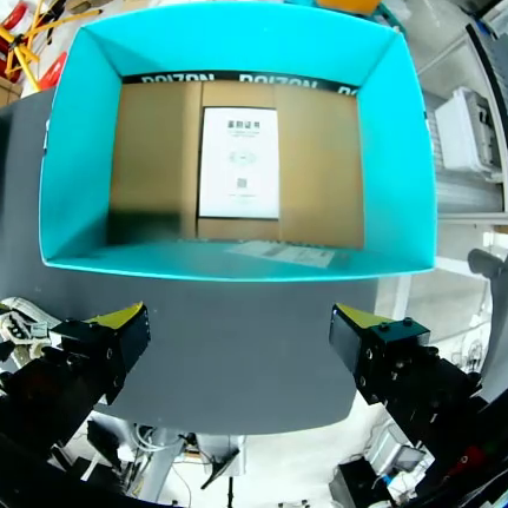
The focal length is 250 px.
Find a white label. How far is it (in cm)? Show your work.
Location: (238, 184)
Opposite edges: (200, 163), (278, 163)
Size in the image = 278 - 200 = 78 px
Actual size ≈ 11.1 cm
Depth = focal length × actual size / size in the image = 250 × 11.1 / 78 = 35.6 cm
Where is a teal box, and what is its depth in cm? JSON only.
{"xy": [118, 48], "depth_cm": 24.9}
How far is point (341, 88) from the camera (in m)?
0.331
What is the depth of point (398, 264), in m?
0.223
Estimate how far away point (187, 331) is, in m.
0.350
